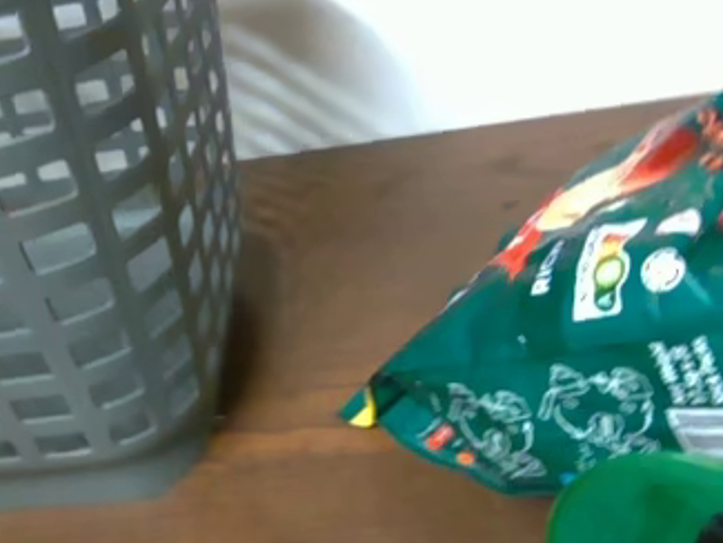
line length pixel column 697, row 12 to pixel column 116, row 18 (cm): 50.9
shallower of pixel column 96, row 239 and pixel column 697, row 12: pixel column 96, row 239
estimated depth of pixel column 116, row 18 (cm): 21.4
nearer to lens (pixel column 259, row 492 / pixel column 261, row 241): pixel column 259, row 492
